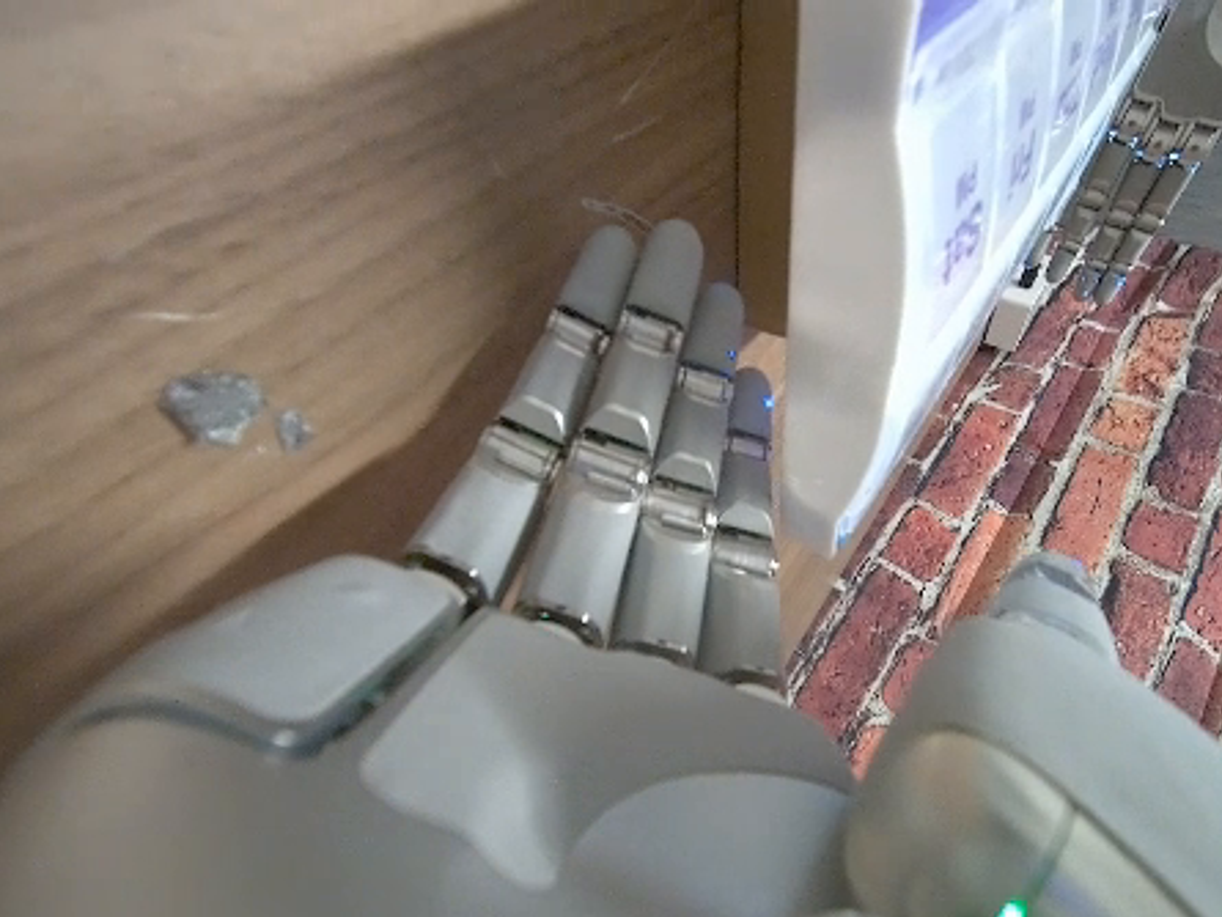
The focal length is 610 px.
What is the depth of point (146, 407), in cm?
9.3
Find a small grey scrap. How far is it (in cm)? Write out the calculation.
Pixel: (212, 399)
Endpoints: (212, 372), (212, 443)
Apparent size = 443 − 372 = 71 px
Physical size ≈ 1.1 cm
Distance = focal length × physical size / apparent size = 610 × 1.1 / 71 = 9.5 cm
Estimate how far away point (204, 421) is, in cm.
10.0
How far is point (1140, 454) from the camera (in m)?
0.71
